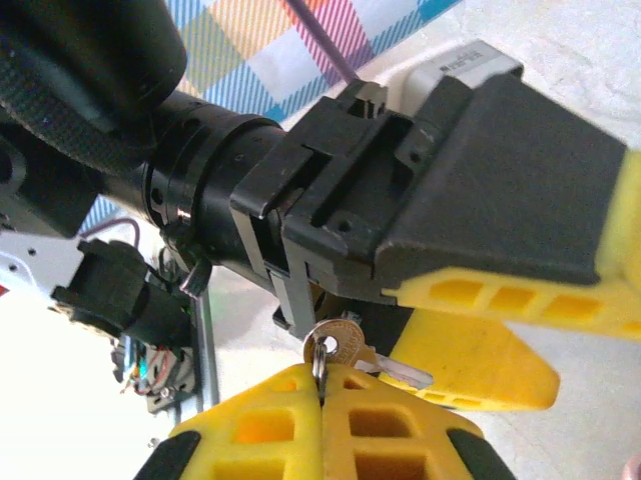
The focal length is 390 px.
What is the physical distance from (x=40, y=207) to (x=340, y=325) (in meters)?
0.128

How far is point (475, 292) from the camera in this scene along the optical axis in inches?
3.00

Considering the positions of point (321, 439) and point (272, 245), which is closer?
point (321, 439)

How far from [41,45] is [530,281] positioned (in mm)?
117

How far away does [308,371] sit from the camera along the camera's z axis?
0.284ft

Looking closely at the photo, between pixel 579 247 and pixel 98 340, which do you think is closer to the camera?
pixel 579 247

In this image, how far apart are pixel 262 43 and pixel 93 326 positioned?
44.2cm

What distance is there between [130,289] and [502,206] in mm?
385

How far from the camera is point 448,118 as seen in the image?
95 millimetres

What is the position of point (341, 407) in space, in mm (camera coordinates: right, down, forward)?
(5, 30, 70)

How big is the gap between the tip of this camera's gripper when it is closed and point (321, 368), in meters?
0.009

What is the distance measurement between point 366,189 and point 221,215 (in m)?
0.054

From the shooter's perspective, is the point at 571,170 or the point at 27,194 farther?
the point at 27,194

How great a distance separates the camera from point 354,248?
0.076 metres

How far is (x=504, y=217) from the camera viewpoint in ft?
0.237

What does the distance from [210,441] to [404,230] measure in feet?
0.157

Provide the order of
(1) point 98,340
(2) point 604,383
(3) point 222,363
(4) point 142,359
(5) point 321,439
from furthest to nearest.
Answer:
(1) point 98,340 → (4) point 142,359 → (3) point 222,363 → (2) point 604,383 → (5) point 321,439

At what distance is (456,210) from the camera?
0.073 m

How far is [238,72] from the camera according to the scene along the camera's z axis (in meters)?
0.591

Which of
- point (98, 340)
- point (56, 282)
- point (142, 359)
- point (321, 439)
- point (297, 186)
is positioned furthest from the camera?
point (98, 340)

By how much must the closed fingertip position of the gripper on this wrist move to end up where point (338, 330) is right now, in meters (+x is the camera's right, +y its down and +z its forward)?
(0.004, -0.012, 0.009)

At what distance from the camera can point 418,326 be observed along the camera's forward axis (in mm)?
155

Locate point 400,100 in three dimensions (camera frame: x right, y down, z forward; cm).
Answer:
(3.4, -5.8, 16.1)

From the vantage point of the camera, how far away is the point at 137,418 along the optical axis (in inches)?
17.24

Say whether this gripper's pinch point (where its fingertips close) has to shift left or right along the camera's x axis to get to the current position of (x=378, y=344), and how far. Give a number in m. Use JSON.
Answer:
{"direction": "right", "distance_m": 0.021}

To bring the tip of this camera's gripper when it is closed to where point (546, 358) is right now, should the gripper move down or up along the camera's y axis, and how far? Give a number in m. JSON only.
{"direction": "down", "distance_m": 0.047}

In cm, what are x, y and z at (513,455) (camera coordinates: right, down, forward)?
(13.0, 14.1, 25.6)
